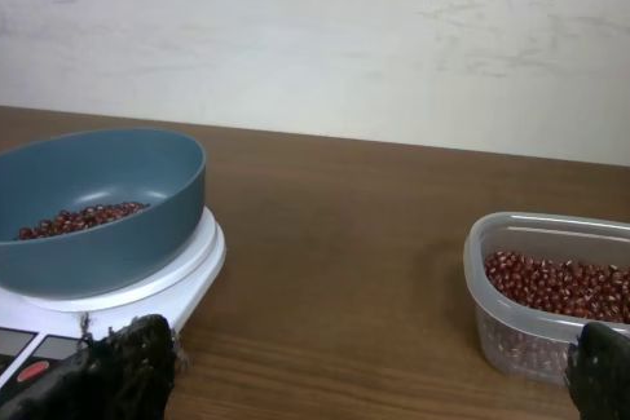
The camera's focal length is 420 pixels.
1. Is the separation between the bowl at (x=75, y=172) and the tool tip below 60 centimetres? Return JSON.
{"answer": true}
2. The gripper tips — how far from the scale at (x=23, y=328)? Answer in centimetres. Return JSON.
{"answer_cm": 30.2}
